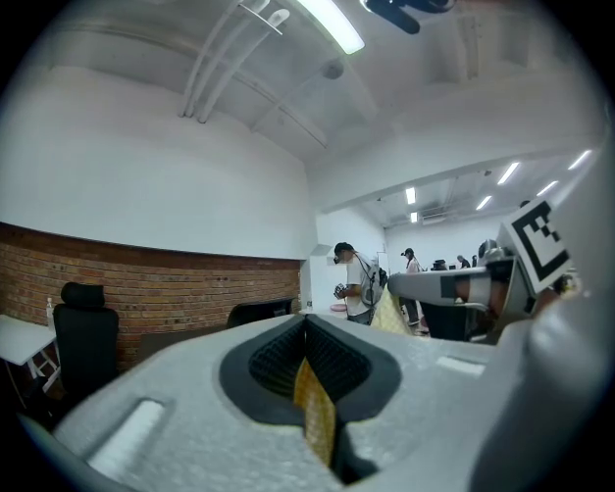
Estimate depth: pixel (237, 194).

Somewhere near 4.5 feet.

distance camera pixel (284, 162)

The depth is 6.5 feet.

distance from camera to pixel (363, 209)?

It's roughly 14.2 feet from the lens.

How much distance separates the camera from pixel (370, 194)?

Depth: 5.6 feet.

